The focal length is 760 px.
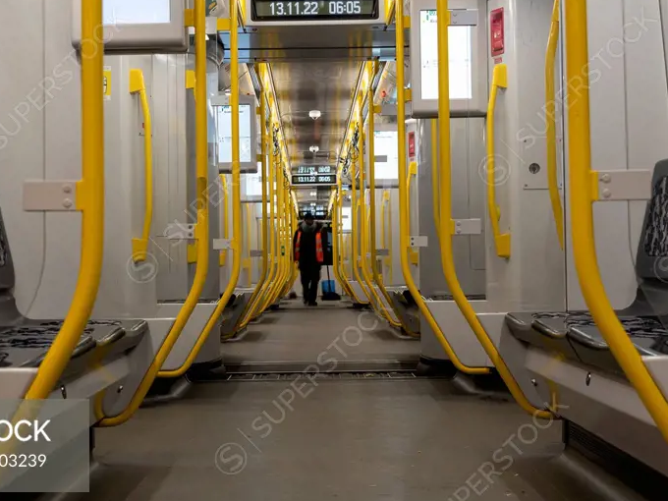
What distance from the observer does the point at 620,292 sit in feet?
10.4

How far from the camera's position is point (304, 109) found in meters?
11.8

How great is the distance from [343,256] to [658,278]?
11020 millimetres

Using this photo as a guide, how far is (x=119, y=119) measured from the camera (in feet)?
12.8

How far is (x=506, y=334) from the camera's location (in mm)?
3178

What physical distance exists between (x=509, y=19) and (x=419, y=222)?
88.9 inches

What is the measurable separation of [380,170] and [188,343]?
623cm

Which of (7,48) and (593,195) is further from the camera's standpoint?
(7,48)

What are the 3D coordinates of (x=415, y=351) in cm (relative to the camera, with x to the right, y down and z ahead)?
(70, 87, 660)

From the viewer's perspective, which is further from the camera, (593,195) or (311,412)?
(311,412)

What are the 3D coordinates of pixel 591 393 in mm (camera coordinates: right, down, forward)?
(767, 424, 2305)

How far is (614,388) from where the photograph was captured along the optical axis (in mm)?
2147

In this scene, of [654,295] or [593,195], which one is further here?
[654,295]

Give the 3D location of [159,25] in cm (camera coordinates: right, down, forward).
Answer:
(-65, -85, 278)

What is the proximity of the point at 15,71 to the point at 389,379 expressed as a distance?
302 cm

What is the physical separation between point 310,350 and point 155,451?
3.47 m

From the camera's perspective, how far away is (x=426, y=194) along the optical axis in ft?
19.9

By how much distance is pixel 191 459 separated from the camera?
121 inches

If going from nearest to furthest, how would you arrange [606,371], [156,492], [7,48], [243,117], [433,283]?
1. [606,371]
2. [156,492]
3. [7,48]
4. [433,283]
5. [243,117]

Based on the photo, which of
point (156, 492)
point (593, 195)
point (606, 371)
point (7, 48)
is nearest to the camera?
point (593, 195)

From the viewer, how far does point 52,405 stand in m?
2.07

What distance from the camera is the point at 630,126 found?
3332 millimetres

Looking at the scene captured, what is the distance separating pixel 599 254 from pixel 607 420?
101 cm
